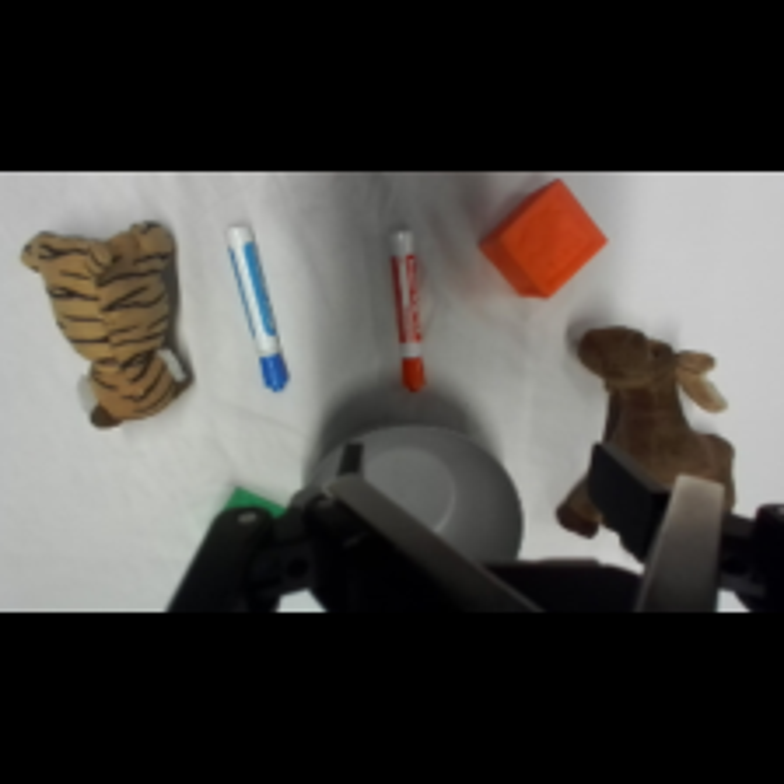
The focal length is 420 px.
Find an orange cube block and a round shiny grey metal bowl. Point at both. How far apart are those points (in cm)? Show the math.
Orange cube block: at (544, 239), depth ≈ 28.1 cm
Round shiny grey metal bowl: at (421, 488), depth ≈ 37.0 cm
Difference across the image ≈ 19.9 cm
Depth difference = 37.0 - 28.1 = 8.9 cm
Straight-line distance = √(difference across the image² + depth difference²) = √(19.9² + 8.9²) = 21.8 cm
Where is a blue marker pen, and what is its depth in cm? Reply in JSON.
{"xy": [257, 306], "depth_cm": 31.5}
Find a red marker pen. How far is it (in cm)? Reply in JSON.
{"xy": [407, 316], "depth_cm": 32.3}
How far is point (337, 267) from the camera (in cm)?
32.6
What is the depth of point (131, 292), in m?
0.27
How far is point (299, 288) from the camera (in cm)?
32.8
